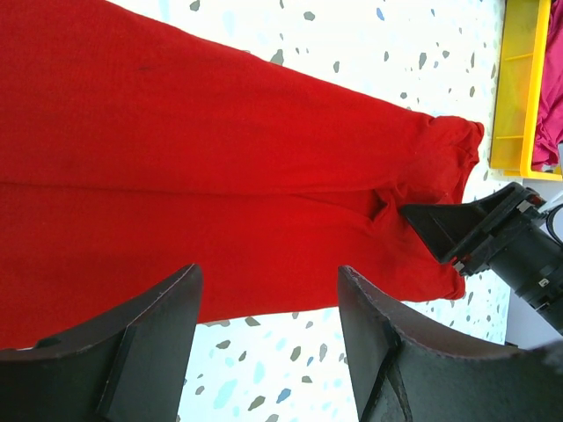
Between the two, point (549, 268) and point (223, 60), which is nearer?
point (223, 60)

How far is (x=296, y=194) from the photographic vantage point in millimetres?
317

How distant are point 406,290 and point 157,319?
40.6 cm

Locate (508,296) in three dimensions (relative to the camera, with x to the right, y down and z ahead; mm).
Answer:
(461, 172, 705)

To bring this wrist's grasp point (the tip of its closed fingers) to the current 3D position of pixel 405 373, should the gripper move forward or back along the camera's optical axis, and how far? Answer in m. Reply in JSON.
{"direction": "back", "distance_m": 0.081}

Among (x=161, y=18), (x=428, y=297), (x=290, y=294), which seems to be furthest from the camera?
(x=428, y=297)

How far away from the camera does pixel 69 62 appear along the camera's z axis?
7.82 inches

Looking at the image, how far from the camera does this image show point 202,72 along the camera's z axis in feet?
0.816

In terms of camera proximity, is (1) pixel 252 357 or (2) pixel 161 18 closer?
(2) pixel 161 18

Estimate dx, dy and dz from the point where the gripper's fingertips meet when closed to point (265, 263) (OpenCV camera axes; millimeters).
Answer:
(-11, 19, 153)

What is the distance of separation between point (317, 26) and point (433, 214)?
22.0 centimetres

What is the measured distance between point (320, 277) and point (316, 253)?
26 millimetres

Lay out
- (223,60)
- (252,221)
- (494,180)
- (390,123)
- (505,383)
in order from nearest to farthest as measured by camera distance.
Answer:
(505,383)
(223,60)
(252,221)
(390,123)
(494,180)

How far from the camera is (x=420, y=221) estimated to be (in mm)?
372

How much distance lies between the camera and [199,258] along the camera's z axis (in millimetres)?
264

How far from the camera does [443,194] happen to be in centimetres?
44.5

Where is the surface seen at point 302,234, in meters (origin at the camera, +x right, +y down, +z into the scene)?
(0.014, 0.019, 0.324)

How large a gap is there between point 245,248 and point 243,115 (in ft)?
0.355

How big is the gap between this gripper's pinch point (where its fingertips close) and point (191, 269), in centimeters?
3.3

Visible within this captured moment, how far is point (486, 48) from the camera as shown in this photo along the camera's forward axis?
0.524m

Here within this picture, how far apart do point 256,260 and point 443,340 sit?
0.768 ft

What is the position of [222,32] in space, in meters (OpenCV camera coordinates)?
(-0.049, -0.138, 0.257)

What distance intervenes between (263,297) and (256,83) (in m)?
0.182

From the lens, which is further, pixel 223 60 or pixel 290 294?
pixel 290 294

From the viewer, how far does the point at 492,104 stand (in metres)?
0.556

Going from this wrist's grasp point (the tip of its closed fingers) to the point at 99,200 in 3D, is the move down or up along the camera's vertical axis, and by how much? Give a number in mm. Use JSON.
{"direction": "up", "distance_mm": 33}

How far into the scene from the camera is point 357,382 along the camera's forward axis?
0.355 feet
